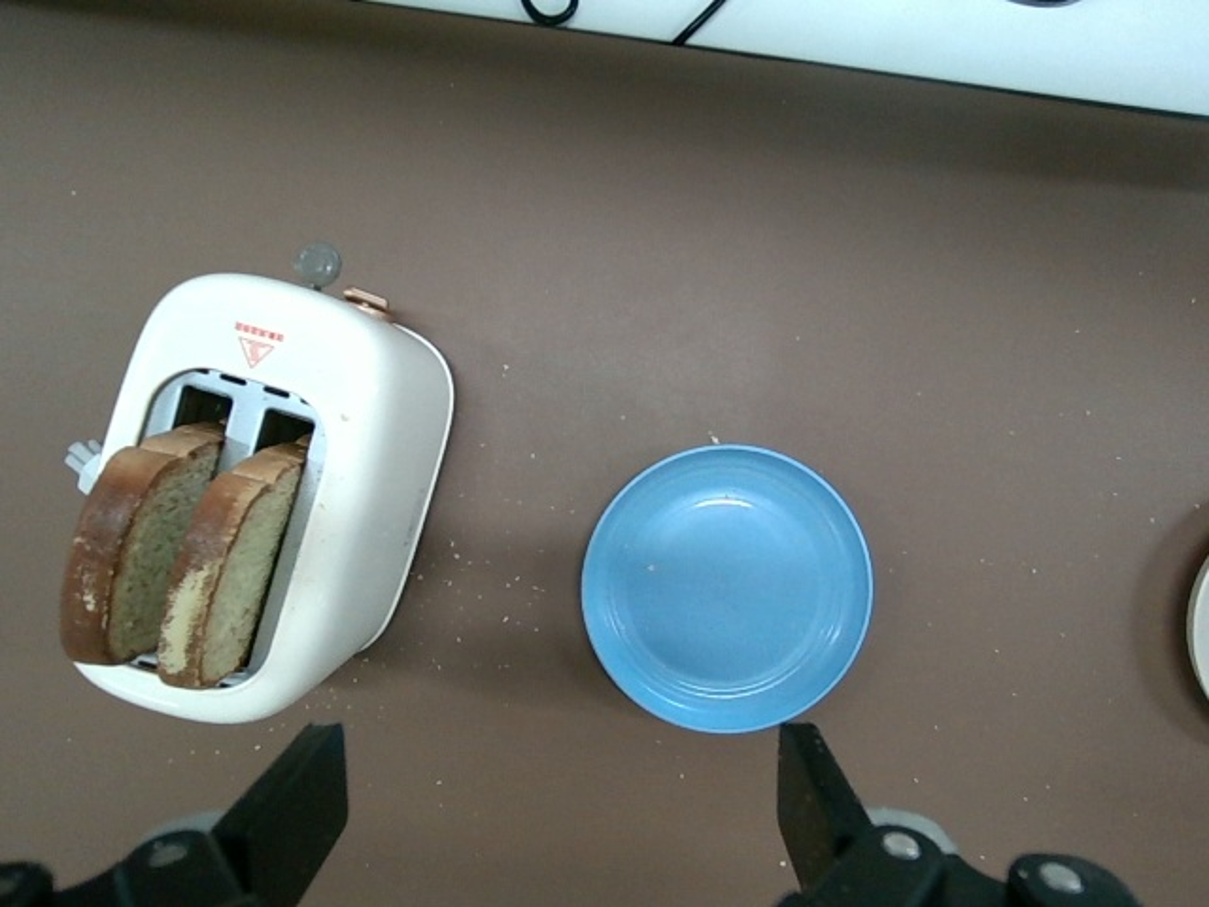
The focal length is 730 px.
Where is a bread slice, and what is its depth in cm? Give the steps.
Position in the image: (144, 496)
Endpoints: (90, 661), (168, 430)
Apparent size = √((168 − 90)² + (661 − 430)²) = 244 px
Physical size ≈ 10.2 cm
Distance from the camera = focal length × physical size ÷ apparent size = 730 × 10.2 ÷ 244 = 30.5 cm
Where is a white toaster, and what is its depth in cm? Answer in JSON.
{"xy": [274, 359], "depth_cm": 34.9}
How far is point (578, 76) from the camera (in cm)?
50.8
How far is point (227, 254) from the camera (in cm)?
50.4
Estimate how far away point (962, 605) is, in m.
0.529
